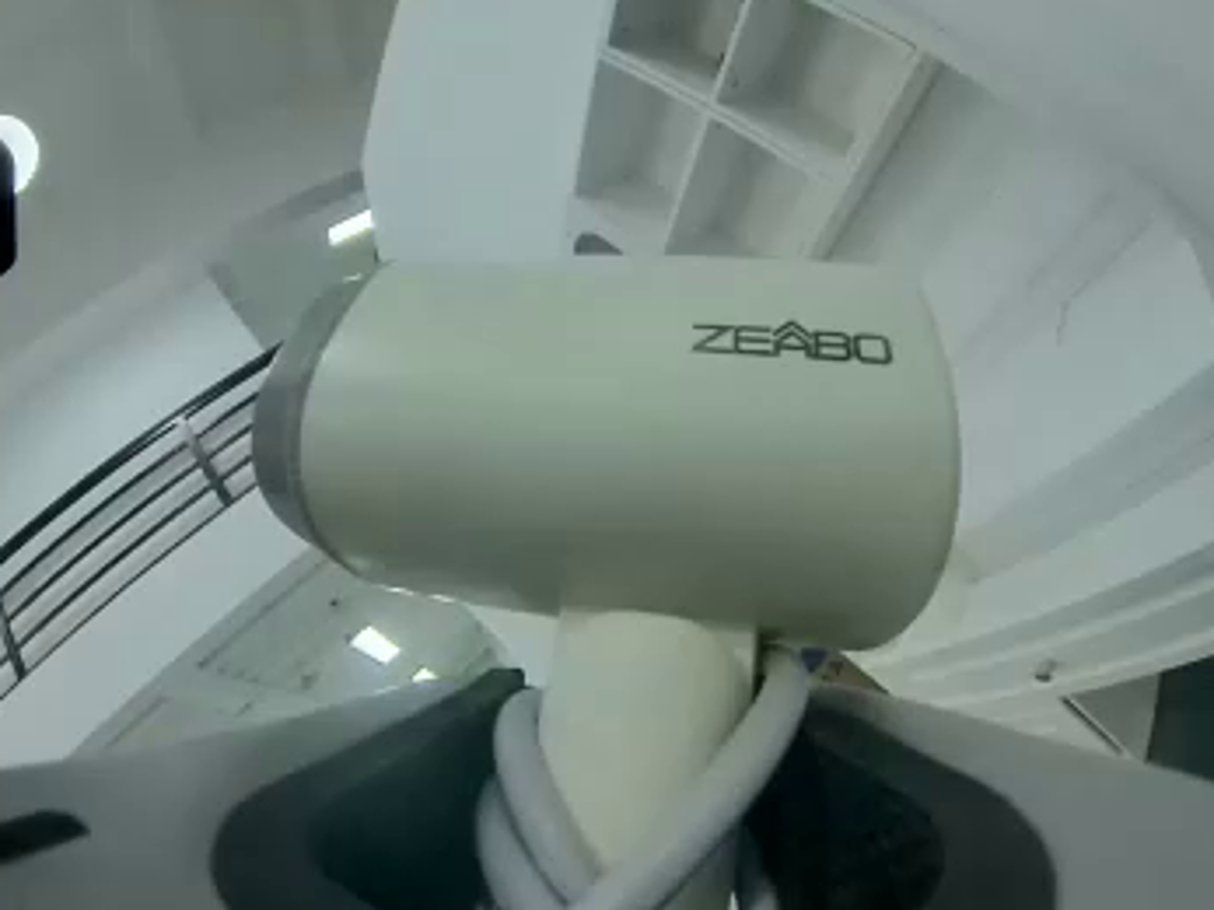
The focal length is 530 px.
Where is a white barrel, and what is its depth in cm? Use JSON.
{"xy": [729, 442], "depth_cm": 8.1}
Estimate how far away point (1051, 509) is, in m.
0.639
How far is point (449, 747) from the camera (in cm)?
7.6
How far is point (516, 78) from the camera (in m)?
1.613
